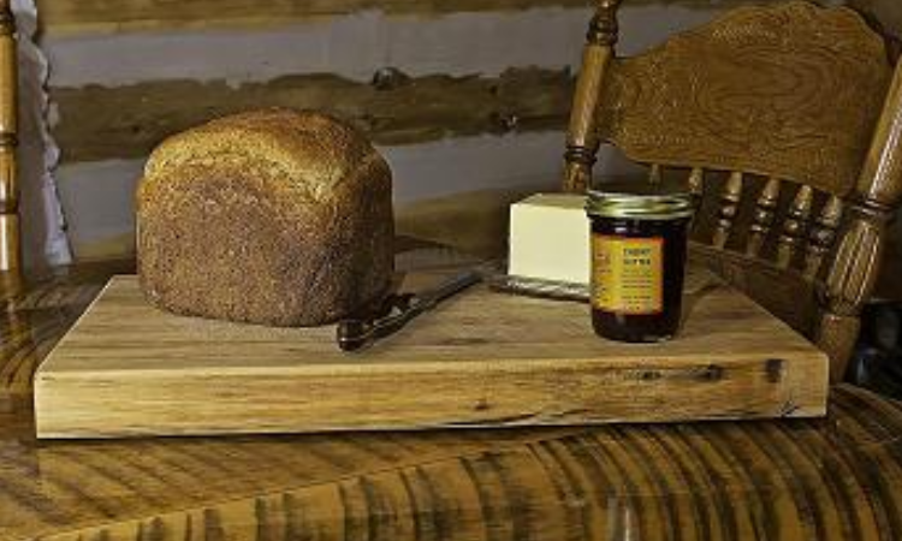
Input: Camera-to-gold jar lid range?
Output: Roughly 1.38 metres
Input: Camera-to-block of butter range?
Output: Roughly 1.52 metres
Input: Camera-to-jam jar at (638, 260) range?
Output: Roughly 1.38 metres
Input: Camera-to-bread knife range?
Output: Roughly 1.45 metres
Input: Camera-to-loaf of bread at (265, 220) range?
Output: Roughly 1.47 metres
